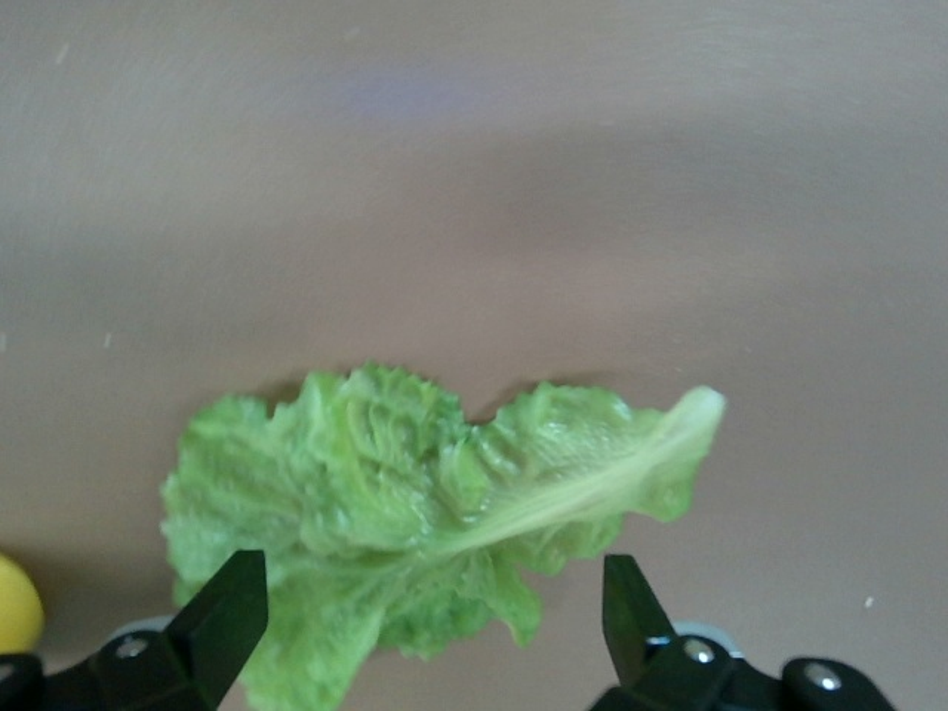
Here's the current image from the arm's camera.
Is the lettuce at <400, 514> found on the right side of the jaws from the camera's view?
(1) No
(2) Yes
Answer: 1
